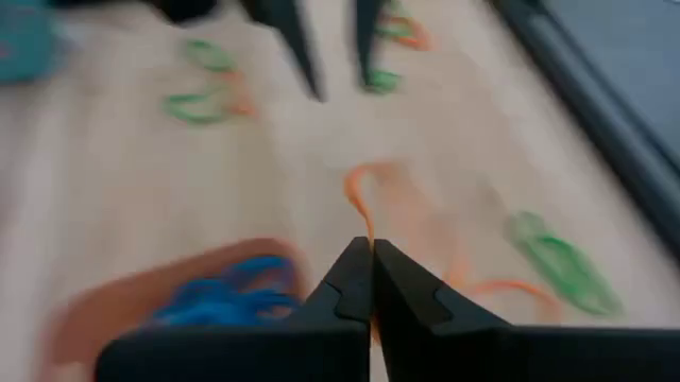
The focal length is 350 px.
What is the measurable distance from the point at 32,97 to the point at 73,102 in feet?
0.149

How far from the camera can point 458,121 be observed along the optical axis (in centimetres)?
34.5

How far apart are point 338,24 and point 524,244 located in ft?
1.043

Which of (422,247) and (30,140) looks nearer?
(422,247)

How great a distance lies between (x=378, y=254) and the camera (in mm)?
91

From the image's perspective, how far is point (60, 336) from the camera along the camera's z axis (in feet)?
0.667

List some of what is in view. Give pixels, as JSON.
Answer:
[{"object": "thin orange rubber band", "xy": [363, 207]}]

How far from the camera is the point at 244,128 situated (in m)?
0.338

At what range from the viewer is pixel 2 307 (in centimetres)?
25.7

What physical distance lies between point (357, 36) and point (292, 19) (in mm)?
27

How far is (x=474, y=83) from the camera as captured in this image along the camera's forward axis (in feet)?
1.213

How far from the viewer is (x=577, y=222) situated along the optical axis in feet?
0.963

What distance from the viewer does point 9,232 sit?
0.933 feet

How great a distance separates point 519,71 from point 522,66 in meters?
0.011

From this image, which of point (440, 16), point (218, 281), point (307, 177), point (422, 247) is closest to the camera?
point (218, 281)

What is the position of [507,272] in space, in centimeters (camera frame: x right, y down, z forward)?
(13.2, 6.3, 27.3)

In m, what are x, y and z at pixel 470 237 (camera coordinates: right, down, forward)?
(0.107, 0.037, 0.287)
